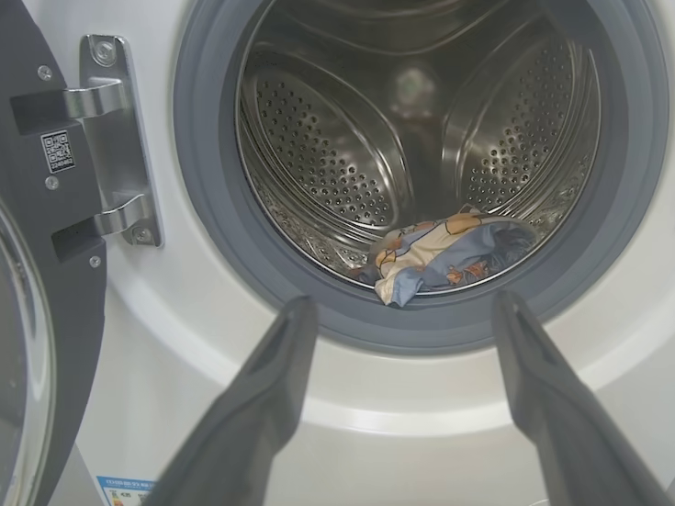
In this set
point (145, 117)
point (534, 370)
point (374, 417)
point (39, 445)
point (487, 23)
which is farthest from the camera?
point (487, 23)

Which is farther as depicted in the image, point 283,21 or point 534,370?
point 283,21

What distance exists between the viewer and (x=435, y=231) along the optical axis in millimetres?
487

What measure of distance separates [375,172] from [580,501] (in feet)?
2.069

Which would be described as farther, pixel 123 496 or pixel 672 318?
pixel 123 496

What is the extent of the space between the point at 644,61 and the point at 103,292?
0.374m

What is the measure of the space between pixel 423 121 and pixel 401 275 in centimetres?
29.9

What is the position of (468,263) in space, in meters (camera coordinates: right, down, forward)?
(0.148, 0.013, 0.483)

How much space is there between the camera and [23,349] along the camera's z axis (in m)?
0.188

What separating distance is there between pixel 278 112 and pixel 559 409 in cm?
64.3

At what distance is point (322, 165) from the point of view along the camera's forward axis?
680mm

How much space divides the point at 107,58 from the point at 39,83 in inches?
2.12

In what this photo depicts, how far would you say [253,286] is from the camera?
362 millimetres

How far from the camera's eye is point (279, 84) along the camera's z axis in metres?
0.642

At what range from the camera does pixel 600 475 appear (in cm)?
5.5

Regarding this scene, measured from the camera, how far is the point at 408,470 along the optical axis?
1.376ft

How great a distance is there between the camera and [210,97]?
301 millimetres

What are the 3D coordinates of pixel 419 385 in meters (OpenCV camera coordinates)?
(0.074, 0.120, 0.392)

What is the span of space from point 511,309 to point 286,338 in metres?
0.047

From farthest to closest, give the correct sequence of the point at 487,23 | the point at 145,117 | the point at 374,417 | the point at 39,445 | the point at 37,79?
the point at 487,23
the point at 374,417
the point at 145,117
the point at 37,79
the point at 39,445

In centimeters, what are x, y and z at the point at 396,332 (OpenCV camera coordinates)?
(5.1, 6.9, 37.7)

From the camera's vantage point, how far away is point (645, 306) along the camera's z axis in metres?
0.327

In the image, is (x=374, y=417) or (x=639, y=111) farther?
(x=374, y=417)
